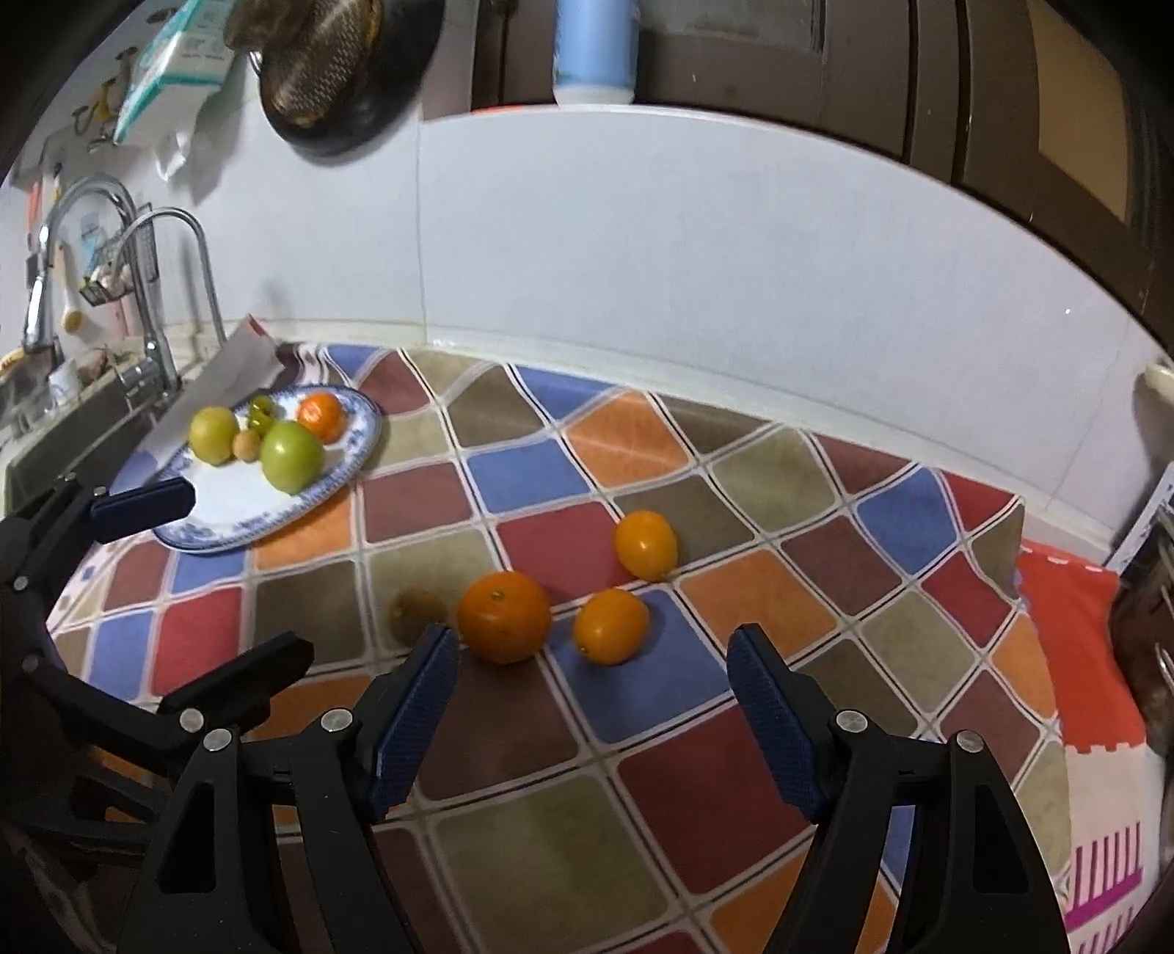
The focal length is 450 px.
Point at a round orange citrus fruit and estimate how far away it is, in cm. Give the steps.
Pixel: (503, 614)
Edges: (484, 577), (525, 658)
Size in pixels = √((525 − 484)² + (658 − 577)²) = 91 px
Physical size ≈ 3.9 cm
Depth = focal length × physical size ÷ size in pixels = 450 × 3.9 ÷ 91 = 19.3 cm
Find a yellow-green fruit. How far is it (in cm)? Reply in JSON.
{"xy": [213, 428], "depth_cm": 26.5}
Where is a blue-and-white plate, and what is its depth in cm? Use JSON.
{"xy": [238, 508], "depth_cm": 24.8}
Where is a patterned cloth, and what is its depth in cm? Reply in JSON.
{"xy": [580, 806], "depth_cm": 14.6}
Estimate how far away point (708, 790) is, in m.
0.153
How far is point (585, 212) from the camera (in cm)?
26.3
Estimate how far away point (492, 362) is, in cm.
33.2
